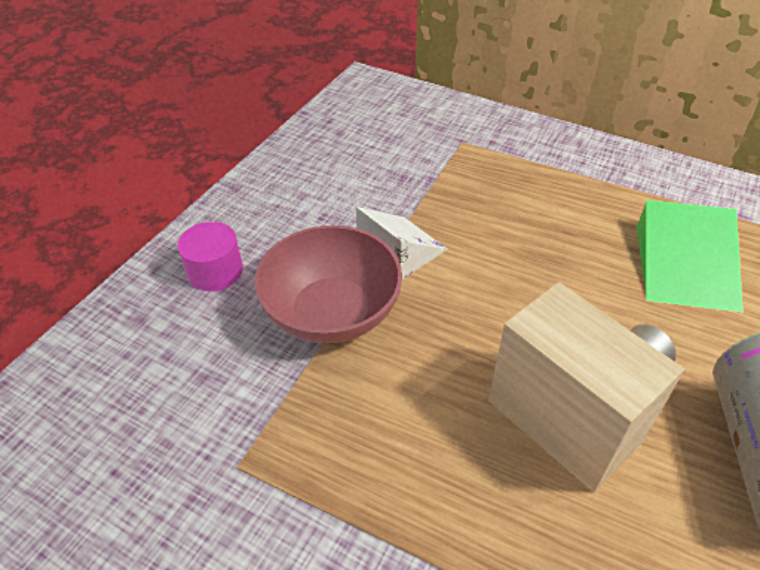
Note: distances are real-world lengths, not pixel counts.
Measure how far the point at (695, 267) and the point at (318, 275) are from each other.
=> 300 millimeters.
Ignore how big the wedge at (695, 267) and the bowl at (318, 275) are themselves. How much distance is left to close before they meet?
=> 195 millimeters.
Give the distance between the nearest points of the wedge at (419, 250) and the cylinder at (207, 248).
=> 97 millimeters.
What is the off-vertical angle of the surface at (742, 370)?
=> 29 degrees.
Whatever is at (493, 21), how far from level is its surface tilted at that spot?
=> 90 degrees.
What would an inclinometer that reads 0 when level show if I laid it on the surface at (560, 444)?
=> 90 degrees.
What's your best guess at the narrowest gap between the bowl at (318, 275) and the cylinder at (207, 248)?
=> 31 millimeters.
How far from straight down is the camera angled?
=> 42 degrees.
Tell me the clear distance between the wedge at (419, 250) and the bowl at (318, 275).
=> 6 millimeters.
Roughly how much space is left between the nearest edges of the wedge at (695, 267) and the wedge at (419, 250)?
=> 159 millimeters.
